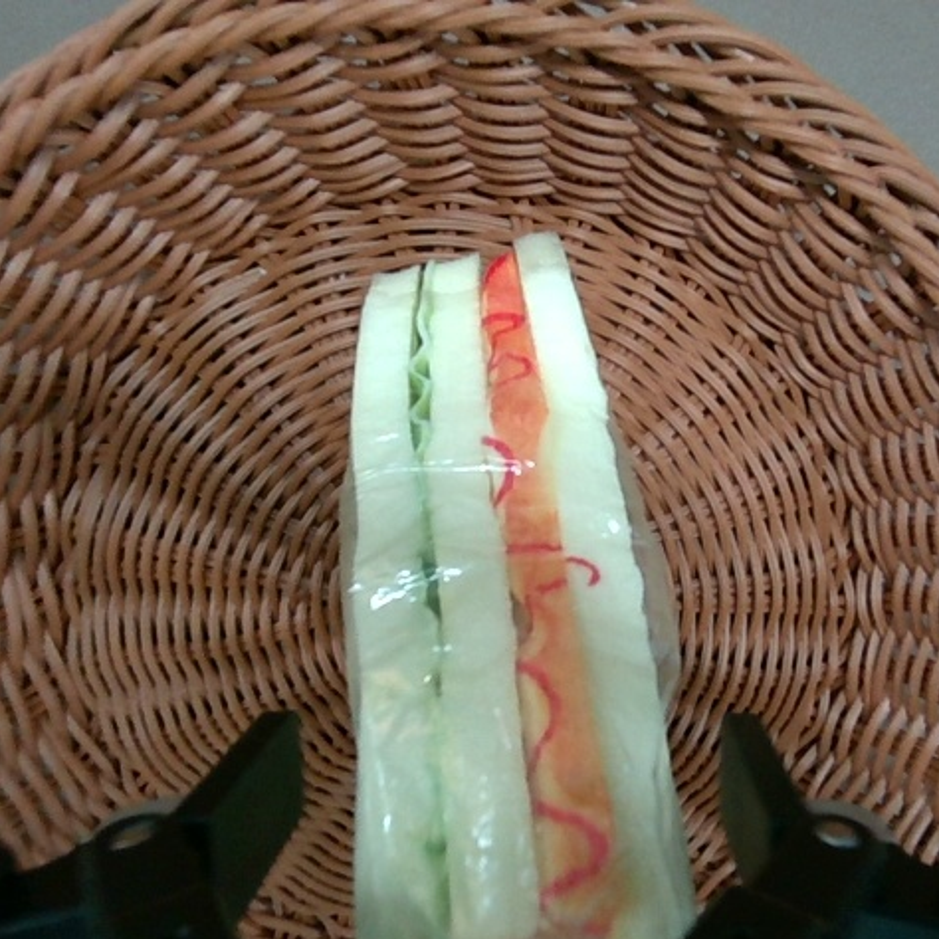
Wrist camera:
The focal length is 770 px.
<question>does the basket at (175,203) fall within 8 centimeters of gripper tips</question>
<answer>Nope.</answer>
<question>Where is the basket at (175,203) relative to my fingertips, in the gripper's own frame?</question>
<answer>8.1 centimeters left; 11.4 centimeters up; 3.5 centimeters forward.</answer>
